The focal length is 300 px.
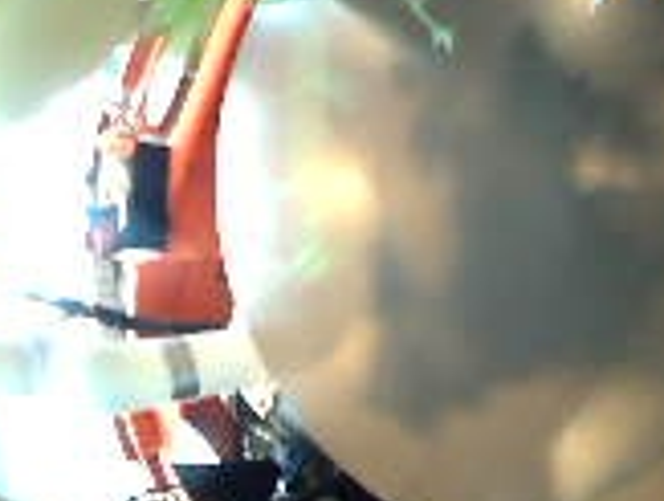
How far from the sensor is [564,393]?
0.16 m

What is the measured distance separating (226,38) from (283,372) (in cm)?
89.1

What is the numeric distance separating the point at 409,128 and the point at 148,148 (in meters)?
1.04

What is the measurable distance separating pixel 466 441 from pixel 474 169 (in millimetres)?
209

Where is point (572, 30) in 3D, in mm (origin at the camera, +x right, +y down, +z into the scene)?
(160, -144, 128)

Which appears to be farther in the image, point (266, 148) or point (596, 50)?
point (266, 148)

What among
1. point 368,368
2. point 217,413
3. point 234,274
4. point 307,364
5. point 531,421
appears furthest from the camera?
point 217,413

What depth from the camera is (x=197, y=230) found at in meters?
1.12

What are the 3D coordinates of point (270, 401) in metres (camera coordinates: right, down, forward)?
(-0.104, 0.245, 0.492)

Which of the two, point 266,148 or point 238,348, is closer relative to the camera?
point 266,148

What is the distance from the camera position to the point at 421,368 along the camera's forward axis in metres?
0.23

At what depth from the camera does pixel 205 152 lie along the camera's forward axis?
0.93 meters

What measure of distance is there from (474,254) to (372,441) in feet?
0.67

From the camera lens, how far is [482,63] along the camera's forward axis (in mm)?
179

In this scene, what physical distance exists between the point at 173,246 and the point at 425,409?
43.79 inches

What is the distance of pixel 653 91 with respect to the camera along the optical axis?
0.10 meters

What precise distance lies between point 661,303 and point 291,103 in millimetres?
390

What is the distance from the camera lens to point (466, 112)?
193mm

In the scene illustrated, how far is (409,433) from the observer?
24.5 cm

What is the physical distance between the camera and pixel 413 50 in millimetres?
220

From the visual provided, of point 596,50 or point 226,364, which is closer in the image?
point 596,50

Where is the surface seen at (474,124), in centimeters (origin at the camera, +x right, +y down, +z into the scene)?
(10.1, -8.8, 18.9)

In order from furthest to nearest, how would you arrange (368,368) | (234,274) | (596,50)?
(234,274) > (368,368) > (596,50)
